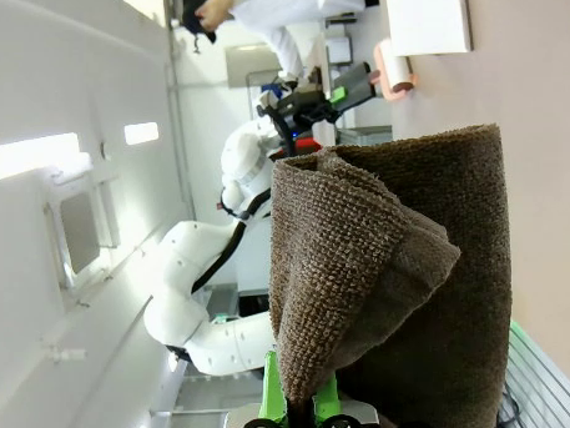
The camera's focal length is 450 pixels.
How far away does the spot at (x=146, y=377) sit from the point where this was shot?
Close to 373.9 centimetres.

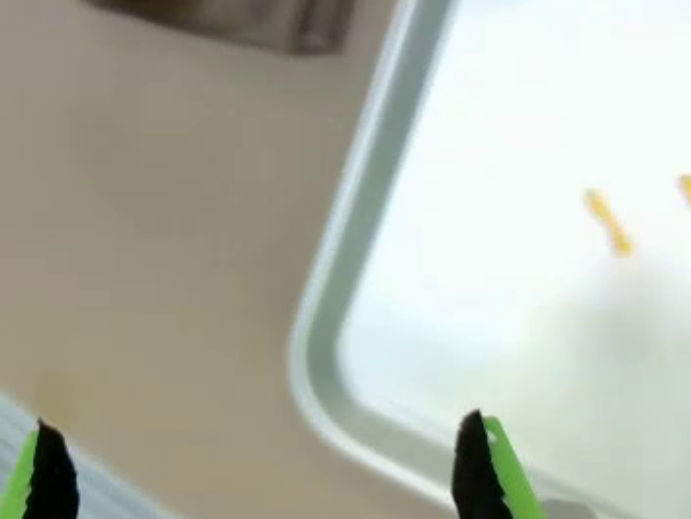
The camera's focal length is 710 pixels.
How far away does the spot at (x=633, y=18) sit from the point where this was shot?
Close to 29.3 centimetres.

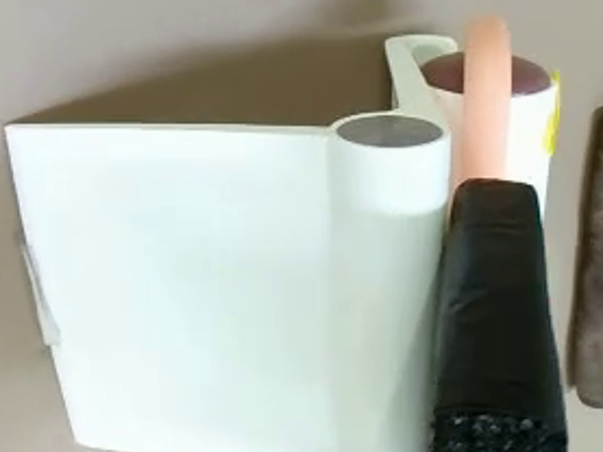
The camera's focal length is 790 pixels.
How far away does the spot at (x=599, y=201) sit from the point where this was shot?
Close to 35.2 centimetres.

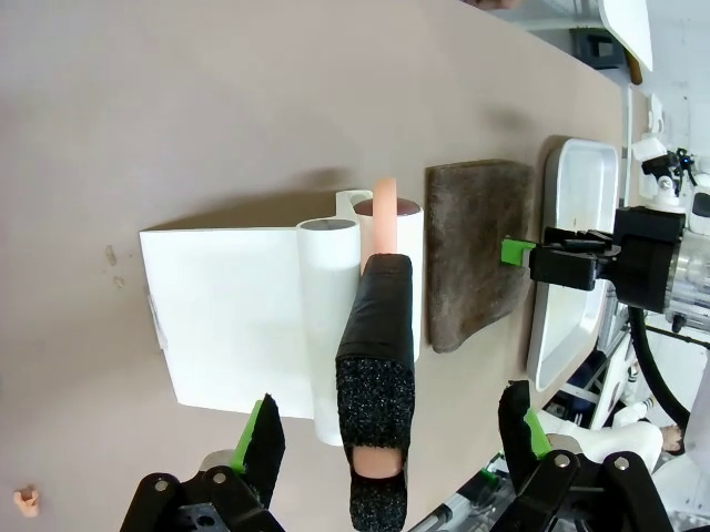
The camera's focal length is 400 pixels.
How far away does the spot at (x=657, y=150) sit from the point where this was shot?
Close to 26.1 centimetres.

